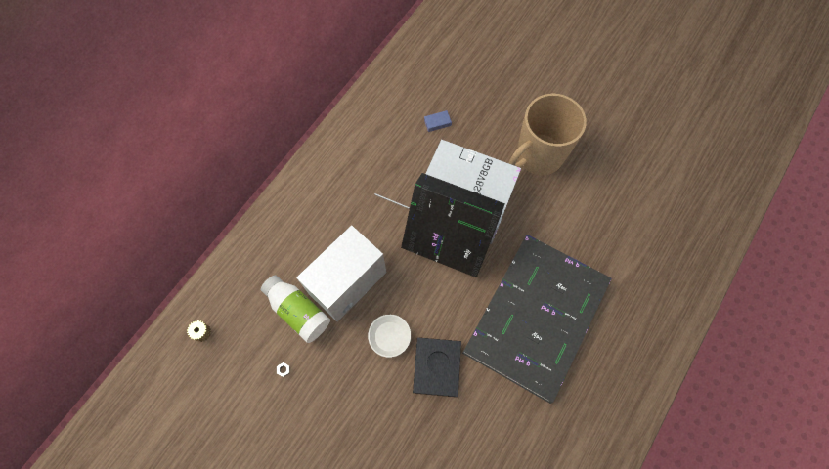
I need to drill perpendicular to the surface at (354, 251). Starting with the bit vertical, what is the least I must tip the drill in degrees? 0°.
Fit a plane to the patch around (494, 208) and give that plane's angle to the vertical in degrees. 65°.
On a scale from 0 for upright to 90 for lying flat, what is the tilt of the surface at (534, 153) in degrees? 4°.
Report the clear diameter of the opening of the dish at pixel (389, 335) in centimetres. 6 centimetres.
